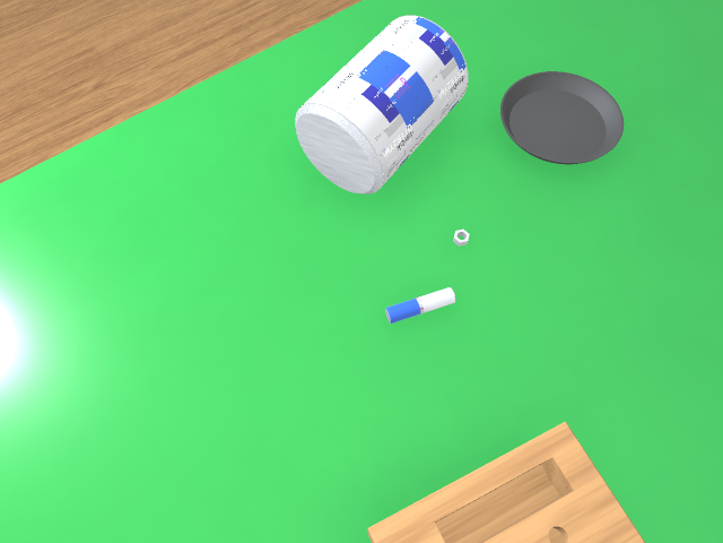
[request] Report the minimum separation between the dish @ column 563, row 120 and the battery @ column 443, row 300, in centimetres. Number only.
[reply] 12
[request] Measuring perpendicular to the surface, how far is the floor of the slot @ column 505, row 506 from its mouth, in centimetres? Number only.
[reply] 2
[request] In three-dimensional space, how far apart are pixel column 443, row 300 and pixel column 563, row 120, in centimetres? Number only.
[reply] 18
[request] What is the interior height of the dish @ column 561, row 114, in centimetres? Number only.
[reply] 1
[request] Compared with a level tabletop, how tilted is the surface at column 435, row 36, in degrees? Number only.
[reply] 18
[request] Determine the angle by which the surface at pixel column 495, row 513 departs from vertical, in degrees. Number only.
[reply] 90
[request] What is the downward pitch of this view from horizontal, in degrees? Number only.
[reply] 62
